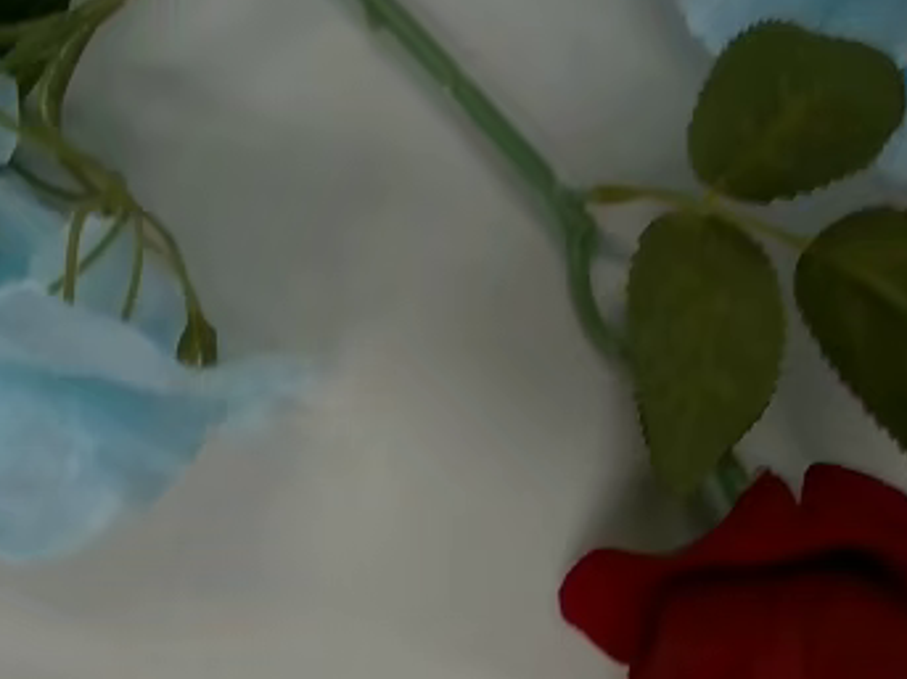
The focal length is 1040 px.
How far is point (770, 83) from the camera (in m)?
0.186
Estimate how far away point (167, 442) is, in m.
0.179
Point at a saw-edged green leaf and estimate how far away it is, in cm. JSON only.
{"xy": [770, 112], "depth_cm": 19.2}
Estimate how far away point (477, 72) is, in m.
0.229
